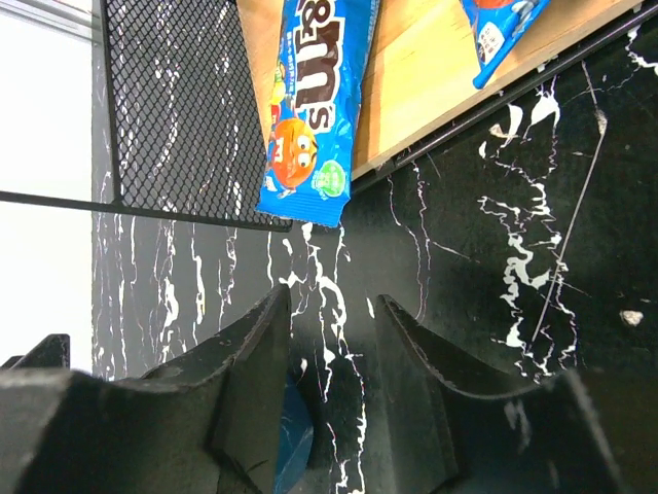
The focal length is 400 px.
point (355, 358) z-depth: 19.8 cm
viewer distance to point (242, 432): 7.4 cm
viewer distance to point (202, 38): 31.7 cm
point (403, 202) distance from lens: 18.0 cm
